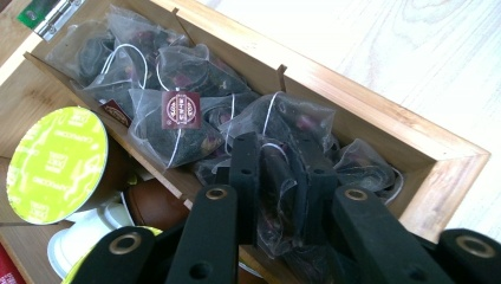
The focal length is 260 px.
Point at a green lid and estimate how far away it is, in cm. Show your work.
Pixel: (56, 162)
Opposite edges: (25, 219), (89, 112)
Apparent size = √((89 − 25)² + (219 − 112)²) = 125 px
Physical size ≈ 5.2 cm
Distance from the camera = focal length × physical size ÷ apparent size = 260 × 5.2 ÷ 125 = 10.8 cm
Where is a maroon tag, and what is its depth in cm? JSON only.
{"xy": [181, 110], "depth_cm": 13.5}
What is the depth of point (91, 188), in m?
0.106
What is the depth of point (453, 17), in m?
0.180
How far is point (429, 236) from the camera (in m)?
0.084
